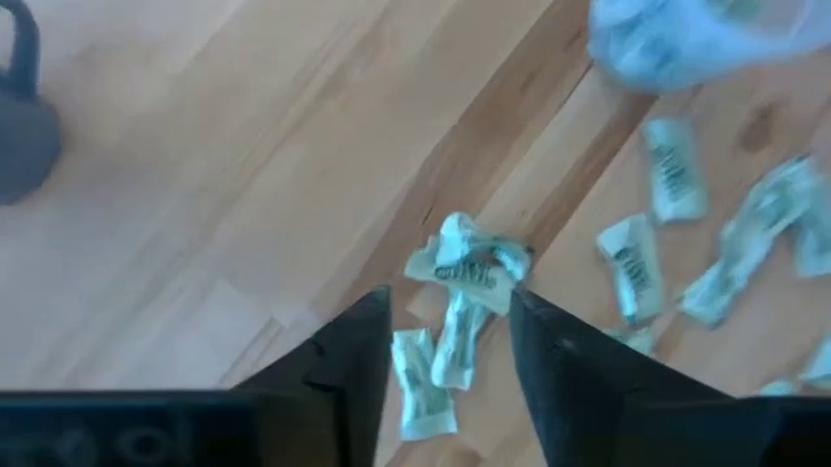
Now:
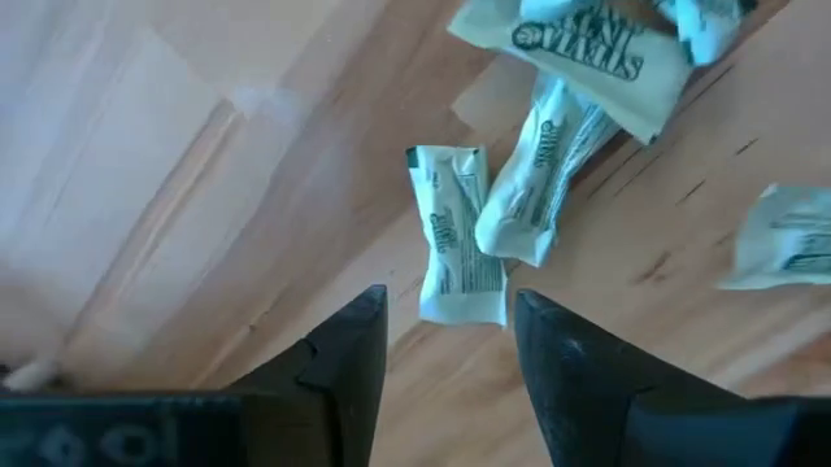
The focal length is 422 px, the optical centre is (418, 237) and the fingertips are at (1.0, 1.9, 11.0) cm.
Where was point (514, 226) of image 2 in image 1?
[452, 367]
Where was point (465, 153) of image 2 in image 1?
[419, 332]
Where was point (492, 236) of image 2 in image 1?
[441, 374]
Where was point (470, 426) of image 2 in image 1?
out of view
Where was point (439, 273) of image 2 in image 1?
[413, 405]
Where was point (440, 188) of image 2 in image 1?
[408, 353]
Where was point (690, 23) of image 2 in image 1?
[510, 263]
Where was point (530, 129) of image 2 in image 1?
[450, 315]
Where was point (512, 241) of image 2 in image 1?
[451, 377]
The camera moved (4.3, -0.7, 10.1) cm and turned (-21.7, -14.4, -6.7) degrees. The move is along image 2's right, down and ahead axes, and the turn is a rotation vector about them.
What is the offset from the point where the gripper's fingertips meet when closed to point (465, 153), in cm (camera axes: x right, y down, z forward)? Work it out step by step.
In image 1: (419, 332)
Lens distortion: small
Corrected for the turn = (419, 332) rotated by (21.7, 14.4, 6.7) degrees = (526, 176)
Parallax in x = 526 - 465 = 61 px
Pixels from centre = 526 - 418 = 108 px
Depth = (focal length * move right - pixels from centre * move ahead) / parallax = (422 * 4.3 - 108 * 10.1) / 61 = (1814.6 - 1090.8) / 61 = 723.8 / 61 = 11.9 cm
Right of the camera = (x - centre x) * depth / focal length = (465 - 418) * 11.9 / 422 = 1.3 cm
Down from the camera = (y - centre y) * depth / focal length = (153 - 237) * 11.9 / 422 = -2.4 cm
From the fingertips = (right, down, depth) - fingertips = (1.3, -2.4, 11.9) - (1.0, 1.9, 11.0) = (0.3, -4.3, 0.9) cm
Between the fingers? no
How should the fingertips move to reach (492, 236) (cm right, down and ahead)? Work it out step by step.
In image 1: (441, 374)
Lens distortion: small
Corrected for the turn = (441, 374) rotated by (21.7, 14.4, 6.7) degrees = (541, 219)
Parallax in x = 541 - 492 = 49 px
Pixels from centre = 541 - 418 = 123 px
Depth = (focal length * move right - pixels from centre * move ahead) / parallax = (422 * 4.3 - 123 * 10.1) / 49 = (1814.6 - 1242.3) / 49 = 572.3 / 49 = 11.7 cm
Right of the camera = (x - centre x) * depth / focal length = (492 - 418) * 11.7 / 422 = 2.1 cm
Down from the camera = (y - centre y) * depth / focal length = (236 - 237) * 11.7 / 422 = 0.0 cm
From the fingertips = (right, down, depth) - fingertips = (2.1, 0.0, 11.7) - (1.0, 1.9, 11.0) = (1.1, -1.9, 0.7) cm
Between the fingers? maybe
